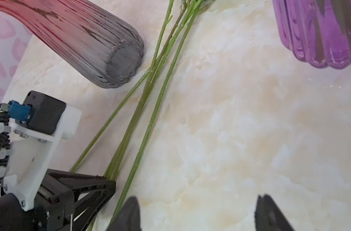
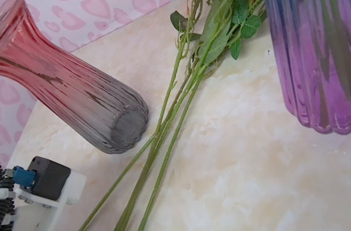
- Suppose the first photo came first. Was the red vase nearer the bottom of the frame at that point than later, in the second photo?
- no
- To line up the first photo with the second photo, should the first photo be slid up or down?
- down
